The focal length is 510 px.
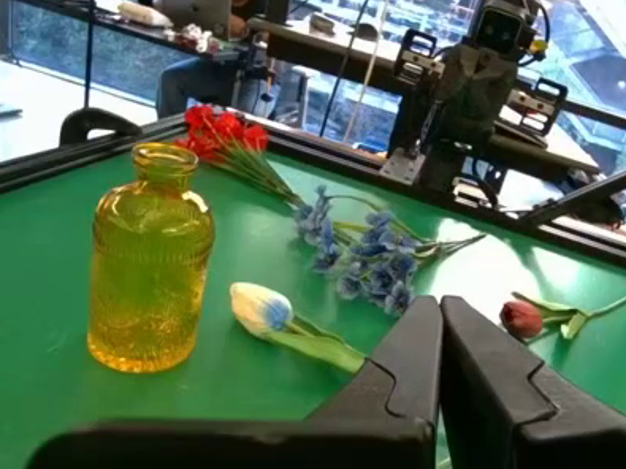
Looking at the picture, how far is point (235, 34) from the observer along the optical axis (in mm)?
2469

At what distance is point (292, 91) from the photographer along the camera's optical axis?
2.865m

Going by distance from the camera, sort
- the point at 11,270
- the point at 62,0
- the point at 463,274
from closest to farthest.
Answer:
the point at 11,270
the point at 463,274
the point at 62,0

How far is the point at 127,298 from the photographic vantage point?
0.298 m

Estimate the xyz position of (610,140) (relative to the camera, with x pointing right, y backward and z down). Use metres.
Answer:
(2.011, -3.216, -0.639)

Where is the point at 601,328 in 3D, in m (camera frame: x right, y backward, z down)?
(0.300, -0.498, 0.099)

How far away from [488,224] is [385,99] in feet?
1.925

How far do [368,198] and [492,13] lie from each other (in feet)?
0.885

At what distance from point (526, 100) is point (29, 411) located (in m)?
0.522

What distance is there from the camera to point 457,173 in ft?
2.330

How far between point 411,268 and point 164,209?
25.2 centimetres

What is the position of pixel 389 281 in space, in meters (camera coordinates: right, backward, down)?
(0.070, -0.460, 0.042)

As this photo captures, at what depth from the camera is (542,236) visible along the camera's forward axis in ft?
2.281

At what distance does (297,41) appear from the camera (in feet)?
3.493

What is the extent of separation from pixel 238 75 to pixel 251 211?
184.9cm

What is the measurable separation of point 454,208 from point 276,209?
10.92 inches

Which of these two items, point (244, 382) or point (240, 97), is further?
point (240, 97)

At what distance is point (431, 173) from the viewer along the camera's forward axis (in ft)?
2.368

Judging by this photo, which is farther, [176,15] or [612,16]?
[612,16]

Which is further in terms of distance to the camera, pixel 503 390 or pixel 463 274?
pixel 463 274

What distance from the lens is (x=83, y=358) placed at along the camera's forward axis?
32.2 cm

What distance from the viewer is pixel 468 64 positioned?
1.727 feet

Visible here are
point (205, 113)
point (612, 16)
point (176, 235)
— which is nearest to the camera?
point (176, 235)
